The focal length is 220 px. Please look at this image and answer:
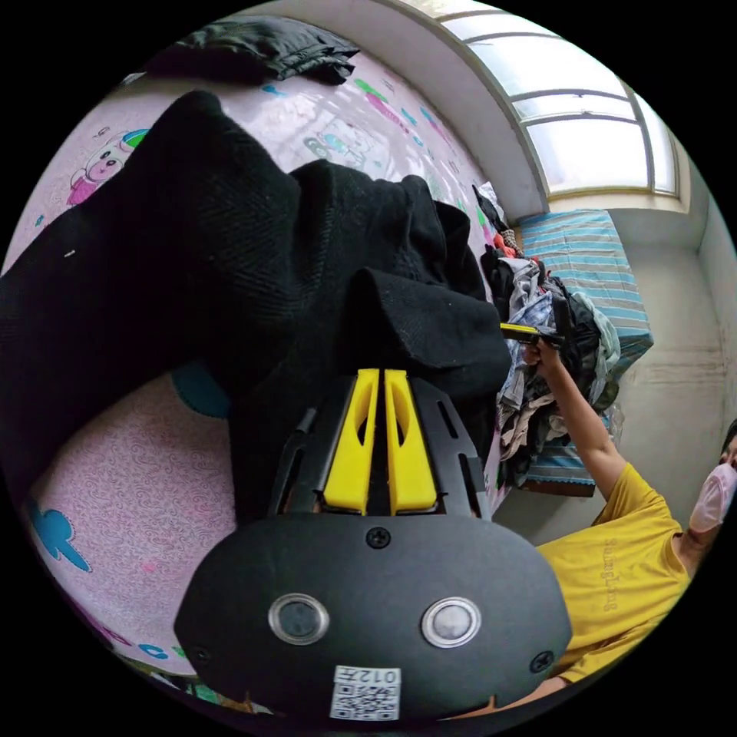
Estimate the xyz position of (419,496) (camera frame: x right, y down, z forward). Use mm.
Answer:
(15, 39, 61)

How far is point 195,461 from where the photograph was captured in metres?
0.11

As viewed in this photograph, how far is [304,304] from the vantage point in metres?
0.11

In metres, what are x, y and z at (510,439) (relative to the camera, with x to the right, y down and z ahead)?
(0.509, 0.242, 0.670)

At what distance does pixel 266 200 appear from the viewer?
67mm

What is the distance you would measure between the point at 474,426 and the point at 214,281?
0.40 meters

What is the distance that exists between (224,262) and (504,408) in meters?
0.74

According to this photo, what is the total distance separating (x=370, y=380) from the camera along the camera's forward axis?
11.3 centimetres

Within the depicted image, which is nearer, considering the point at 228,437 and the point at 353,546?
the point at 353,546

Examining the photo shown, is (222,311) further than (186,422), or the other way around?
(186,422)

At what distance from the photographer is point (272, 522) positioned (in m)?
0.05

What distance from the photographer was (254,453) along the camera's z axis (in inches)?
4.06

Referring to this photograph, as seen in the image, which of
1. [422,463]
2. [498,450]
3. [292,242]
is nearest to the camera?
[422,463]

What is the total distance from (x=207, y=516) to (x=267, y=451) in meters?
0.09

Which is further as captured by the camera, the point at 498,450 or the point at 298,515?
the point at 498,450

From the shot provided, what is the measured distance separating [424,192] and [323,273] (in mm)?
248

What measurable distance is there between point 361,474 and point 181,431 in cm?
12.8

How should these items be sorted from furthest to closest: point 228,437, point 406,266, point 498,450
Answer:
point 498,450 > point 406,266 > point 228,437

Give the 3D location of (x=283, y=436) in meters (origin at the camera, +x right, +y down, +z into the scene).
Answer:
(-0.049, 0.035, 0.112)

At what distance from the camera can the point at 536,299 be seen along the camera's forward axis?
1.755 feet

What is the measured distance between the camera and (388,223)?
0.18 metres

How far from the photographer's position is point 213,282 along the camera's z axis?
6.3cm

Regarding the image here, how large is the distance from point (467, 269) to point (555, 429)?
1009 mm
